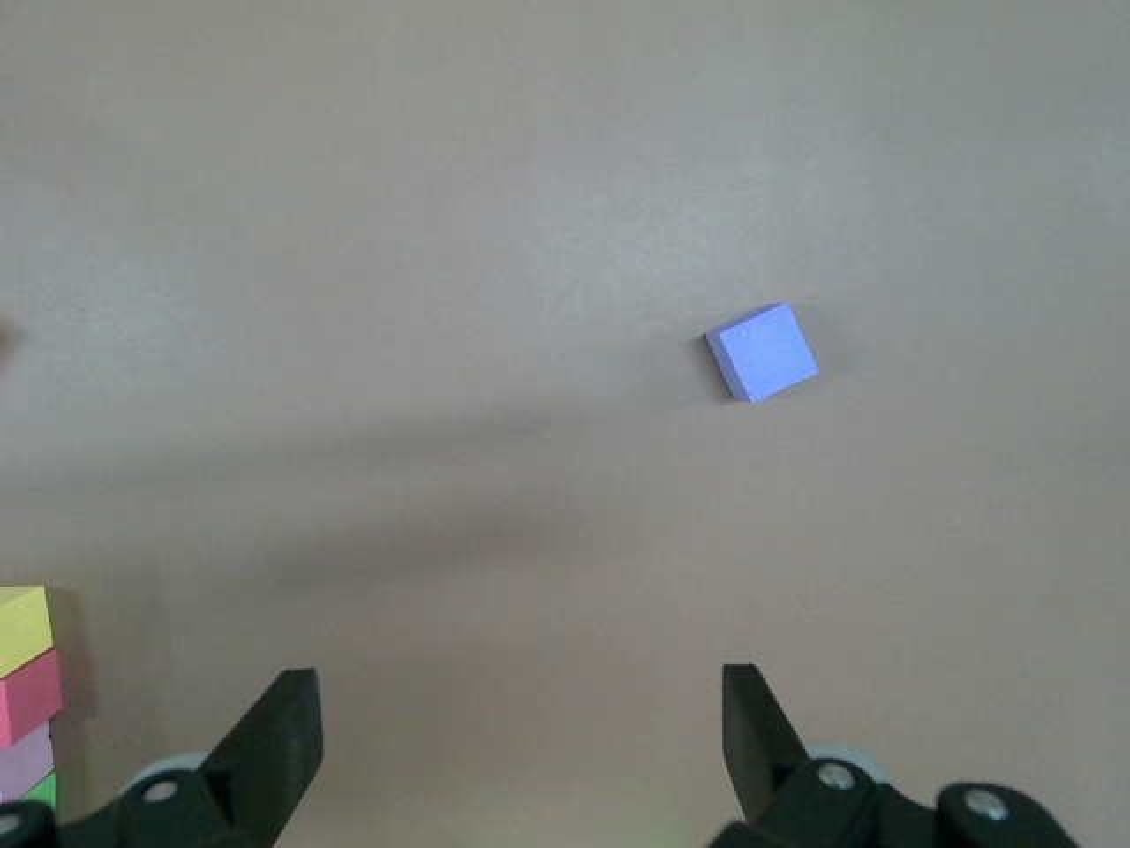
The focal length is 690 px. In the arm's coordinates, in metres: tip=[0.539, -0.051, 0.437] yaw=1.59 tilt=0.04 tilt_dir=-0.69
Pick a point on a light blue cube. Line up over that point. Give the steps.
Light blue cube: pixel (763, 354)
Spot straight below the gripper: (564, 423)
Error right in the image ≈ 0.157 m
Error up in the image ≈ 0.060 m
Image right, in the arm's axes = (cos(yaw), sin(yaw)) = (cos(1.59), sin(1.59)) = (-0.019, 1.000)
Image up, in the arm's axes = (-sin(yaw), cos(yaw)) = (-1.000, -0.019)
Move = error right × image right + error up × image up = 0.157 × (-0.019, 1.000) + 0.060 × (-1.000, -0.019) = (-0.063, 0.156) m
Goal = tip + move = (0.539, -0.051) + (-0.063, 0.156) = (0.476, 0.105) m
Distance to move = √((-0.063)² + 0.156²) = 0.168 m
Lined up before the move (within 0.02 m)? 0.168 ≥ 0.02, so no
